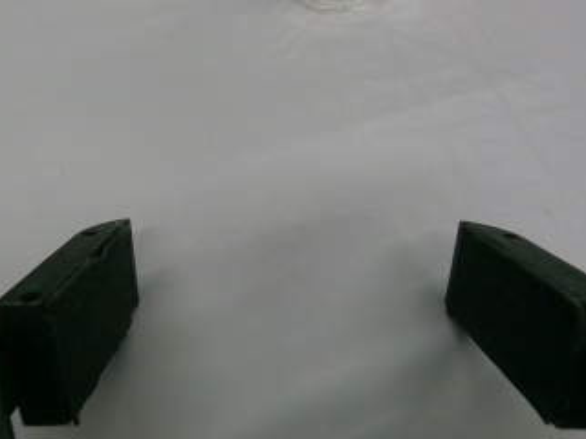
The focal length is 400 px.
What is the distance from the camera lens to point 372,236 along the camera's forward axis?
0.118 meters

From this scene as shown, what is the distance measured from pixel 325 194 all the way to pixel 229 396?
2.50 inches

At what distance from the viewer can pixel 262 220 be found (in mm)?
118

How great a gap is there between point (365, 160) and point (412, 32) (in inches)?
2.68

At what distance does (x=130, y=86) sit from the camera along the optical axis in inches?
5.55

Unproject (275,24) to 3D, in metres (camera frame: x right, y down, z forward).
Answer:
(-0.007, -0.079, 0.161)

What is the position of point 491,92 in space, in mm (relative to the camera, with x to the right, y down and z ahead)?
(71, -46, 150)

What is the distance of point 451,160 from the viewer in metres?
0.134

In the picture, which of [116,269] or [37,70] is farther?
[37,70]

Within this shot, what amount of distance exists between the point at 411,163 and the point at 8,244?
126 mm

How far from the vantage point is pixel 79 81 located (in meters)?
0.141

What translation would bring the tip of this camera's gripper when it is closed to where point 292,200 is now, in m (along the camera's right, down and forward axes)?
(0.001, -0.013, 0.009)

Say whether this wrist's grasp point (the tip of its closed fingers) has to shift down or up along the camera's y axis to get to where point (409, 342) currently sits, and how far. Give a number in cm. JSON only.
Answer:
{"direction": "down", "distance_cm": 2.4}

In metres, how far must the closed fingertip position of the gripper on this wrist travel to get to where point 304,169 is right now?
0.028

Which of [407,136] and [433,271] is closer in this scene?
[433,271]

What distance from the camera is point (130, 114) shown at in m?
0.135

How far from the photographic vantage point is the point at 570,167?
5.33 inches

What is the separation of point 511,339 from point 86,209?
113mm

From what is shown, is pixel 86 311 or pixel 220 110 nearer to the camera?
pixel 86 311

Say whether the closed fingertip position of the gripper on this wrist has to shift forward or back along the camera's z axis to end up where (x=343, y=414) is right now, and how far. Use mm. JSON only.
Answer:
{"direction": "back", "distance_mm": 19}

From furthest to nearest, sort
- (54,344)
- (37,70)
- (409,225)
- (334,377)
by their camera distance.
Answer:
(37,70) → (409,225) → (334,377) → (54,344)

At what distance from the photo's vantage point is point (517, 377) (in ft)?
0.248

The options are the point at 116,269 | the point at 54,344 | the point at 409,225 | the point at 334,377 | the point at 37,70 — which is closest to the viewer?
the point at 54,344

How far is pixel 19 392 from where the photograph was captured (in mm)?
60

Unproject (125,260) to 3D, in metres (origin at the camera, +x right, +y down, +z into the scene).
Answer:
(-0.036, 0.009, 0.083)

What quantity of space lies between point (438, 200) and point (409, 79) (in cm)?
5.2

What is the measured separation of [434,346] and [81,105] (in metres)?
0.137
